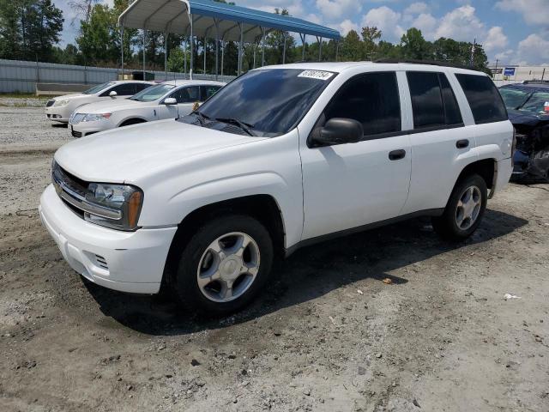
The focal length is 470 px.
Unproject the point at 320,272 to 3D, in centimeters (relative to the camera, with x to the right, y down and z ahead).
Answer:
(43, 62, 441)

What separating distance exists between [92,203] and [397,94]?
281cm

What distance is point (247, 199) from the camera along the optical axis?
11.1ft

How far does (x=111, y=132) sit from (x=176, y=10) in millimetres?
20236

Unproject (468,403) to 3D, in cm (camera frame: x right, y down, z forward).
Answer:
(113, 115, 273)

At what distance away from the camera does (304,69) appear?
4.25m

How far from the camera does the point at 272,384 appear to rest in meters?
2.80

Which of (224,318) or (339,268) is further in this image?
(339,268)

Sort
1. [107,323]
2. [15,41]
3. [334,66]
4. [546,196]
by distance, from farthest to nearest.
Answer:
[15,41] → [546,196] → [334,66] → [107,323]

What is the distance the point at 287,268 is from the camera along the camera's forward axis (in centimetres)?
448

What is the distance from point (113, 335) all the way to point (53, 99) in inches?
563

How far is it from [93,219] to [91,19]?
194ft

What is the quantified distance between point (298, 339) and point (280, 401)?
2.15 ft

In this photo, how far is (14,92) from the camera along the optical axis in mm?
32875

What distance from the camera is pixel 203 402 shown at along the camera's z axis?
2.63 meters

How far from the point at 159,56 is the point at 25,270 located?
210 feet

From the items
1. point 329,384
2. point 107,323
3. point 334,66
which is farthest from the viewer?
point 334,66

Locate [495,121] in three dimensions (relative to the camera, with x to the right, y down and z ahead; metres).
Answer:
(2.48, -0.95, 5.30)

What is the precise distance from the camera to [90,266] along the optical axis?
10.0 ft

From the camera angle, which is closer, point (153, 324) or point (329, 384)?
point (329, 384)

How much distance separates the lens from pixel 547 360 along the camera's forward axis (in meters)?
3.20

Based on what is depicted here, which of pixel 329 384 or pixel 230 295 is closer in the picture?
pixel 329 384

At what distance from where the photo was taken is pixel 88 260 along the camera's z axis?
305cm
